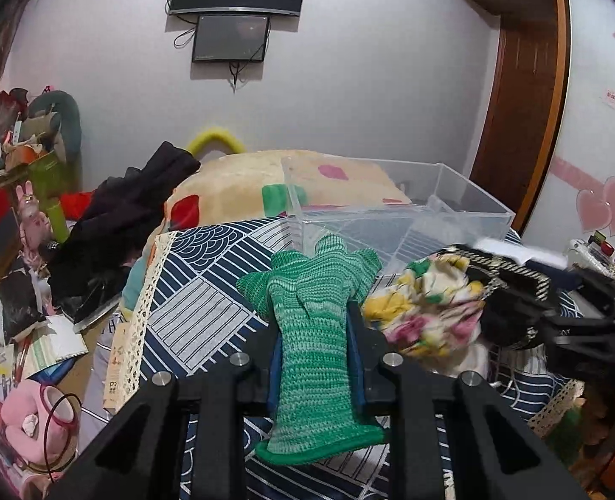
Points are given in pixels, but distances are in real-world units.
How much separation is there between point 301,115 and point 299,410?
1.603 m

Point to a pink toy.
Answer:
(23, 420)

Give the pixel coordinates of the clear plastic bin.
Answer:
(402, 207)

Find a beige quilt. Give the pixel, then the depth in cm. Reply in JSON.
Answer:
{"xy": [241, 191], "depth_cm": 56.5}

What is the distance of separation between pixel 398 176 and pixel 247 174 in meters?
0.383

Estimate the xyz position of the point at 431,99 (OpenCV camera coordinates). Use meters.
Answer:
(0.912, -1.117, 1.552)

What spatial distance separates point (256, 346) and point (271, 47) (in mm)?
1571

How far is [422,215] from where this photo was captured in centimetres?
21.1

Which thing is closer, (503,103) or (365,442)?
(365,442)

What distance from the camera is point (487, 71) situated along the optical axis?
146.2 cm

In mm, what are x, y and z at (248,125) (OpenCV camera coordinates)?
(-349, -721, 1375)

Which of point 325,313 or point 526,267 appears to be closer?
point 325,313

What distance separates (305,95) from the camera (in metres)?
1.358

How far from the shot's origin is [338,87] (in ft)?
4.504

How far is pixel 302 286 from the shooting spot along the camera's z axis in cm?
11.7

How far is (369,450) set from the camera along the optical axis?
0.421 ft

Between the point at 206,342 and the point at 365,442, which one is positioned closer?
the point at 365,442

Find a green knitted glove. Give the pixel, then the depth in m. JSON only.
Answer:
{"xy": [312, 331], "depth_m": 0.096}

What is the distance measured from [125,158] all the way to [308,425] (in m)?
1.700

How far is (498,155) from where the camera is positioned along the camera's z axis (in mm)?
1627

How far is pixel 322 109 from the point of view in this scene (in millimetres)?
1436
